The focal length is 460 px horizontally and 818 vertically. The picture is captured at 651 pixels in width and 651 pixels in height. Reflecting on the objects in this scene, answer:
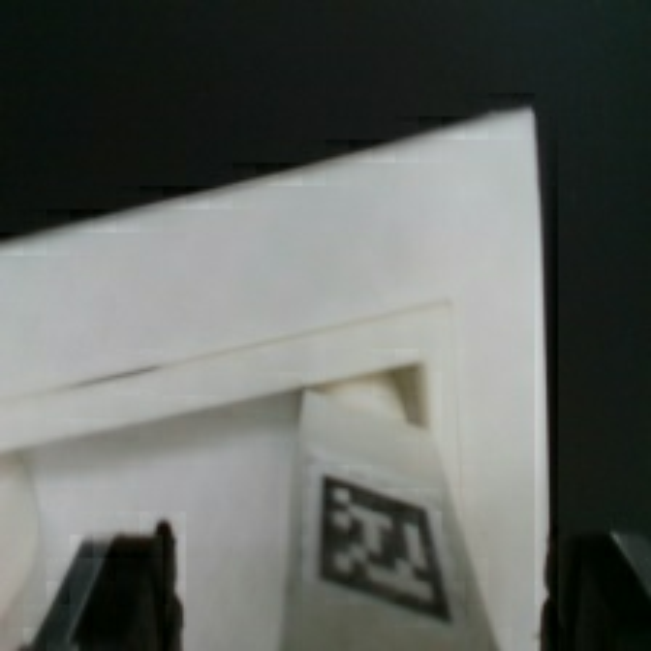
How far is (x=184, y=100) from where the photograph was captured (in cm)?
12.8

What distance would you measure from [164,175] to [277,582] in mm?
77

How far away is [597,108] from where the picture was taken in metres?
0.13

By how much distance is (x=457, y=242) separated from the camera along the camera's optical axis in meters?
0.10

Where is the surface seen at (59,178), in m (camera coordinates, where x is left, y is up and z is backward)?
(0.077, 0.023, -0.131)

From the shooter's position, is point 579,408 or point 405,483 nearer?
point 405,483

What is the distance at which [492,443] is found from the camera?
109 mm

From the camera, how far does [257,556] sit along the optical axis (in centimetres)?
14.3

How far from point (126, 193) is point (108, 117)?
0.01m

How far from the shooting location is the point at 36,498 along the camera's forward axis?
0.14 metres

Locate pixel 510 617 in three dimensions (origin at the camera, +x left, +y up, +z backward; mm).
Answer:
(-46, -43, -117)

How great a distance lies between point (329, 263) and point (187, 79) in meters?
0.06

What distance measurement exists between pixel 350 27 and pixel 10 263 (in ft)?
0.29

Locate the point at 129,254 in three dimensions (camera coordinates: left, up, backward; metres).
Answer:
(0.046, 0.009, -0.106)

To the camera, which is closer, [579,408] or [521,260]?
[521,260]

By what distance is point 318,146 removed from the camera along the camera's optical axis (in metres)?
0.13

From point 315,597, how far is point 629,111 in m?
0.12

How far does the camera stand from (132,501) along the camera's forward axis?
142mm

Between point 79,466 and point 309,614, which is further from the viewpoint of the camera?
point 79,466

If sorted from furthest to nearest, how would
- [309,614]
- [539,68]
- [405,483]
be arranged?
[539,68] → [405,483] → [309,614]

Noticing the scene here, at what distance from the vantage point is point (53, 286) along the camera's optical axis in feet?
0.35

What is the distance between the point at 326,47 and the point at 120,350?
0.226ft

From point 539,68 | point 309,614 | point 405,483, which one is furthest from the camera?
point 539,68
